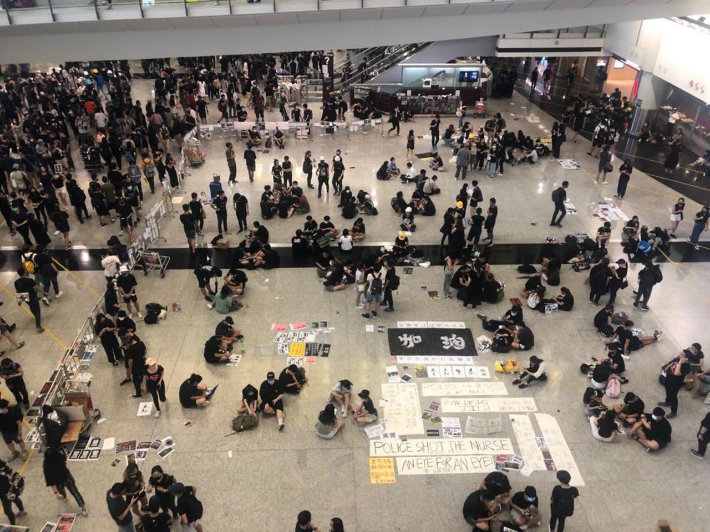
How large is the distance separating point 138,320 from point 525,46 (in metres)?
24.9

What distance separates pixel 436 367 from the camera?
40.6 feet

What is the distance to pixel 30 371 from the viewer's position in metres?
12.4

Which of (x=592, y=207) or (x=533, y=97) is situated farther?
(x=533, y=97)

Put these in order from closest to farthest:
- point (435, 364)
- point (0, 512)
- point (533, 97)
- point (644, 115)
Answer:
point (0, 512)
point (435, 364)
point (644, 115)
point (533, 97)

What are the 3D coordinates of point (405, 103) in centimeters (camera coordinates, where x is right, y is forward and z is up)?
(265, 2872, 848)

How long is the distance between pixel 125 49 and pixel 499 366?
13.9 m

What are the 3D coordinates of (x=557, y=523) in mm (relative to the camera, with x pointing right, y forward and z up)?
(3314, 9008, -4224)

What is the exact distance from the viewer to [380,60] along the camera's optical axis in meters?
31.3

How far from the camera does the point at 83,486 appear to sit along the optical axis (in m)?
9.77

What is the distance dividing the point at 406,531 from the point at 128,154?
55.6 ft

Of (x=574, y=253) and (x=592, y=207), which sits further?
(x=592, y=207)

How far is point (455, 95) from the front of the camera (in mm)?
28828

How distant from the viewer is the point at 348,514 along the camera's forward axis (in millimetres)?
9359

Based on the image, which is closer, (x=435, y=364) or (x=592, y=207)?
(x=435, y=364)

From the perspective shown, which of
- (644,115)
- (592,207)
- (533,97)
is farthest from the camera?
(533,97)

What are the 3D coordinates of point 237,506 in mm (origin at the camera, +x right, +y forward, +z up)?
(-2036, 9492, -4154)

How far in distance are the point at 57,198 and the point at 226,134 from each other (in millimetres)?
8993

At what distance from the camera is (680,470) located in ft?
33.2

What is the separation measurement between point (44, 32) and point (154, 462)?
12.9 m

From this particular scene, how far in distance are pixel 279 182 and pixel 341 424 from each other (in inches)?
429

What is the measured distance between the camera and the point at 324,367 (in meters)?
12.4

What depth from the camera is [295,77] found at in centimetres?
3250
